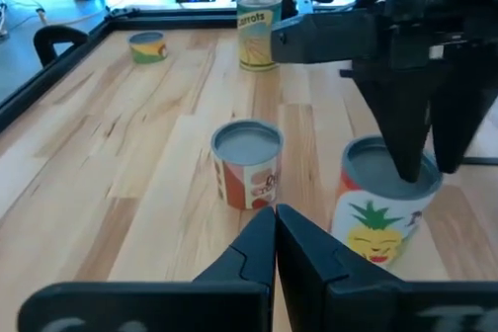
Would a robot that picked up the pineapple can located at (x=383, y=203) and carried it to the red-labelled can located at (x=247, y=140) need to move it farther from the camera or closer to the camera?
farther
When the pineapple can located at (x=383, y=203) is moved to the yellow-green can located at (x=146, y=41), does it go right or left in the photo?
left
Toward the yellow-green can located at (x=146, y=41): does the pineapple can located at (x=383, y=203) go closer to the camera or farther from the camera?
farther
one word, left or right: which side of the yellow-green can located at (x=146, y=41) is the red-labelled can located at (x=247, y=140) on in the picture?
right
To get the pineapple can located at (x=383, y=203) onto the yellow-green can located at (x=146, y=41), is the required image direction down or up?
up
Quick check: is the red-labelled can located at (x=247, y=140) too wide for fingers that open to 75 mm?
no
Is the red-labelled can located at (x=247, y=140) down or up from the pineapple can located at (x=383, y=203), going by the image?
up
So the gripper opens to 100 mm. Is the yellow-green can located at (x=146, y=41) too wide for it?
no
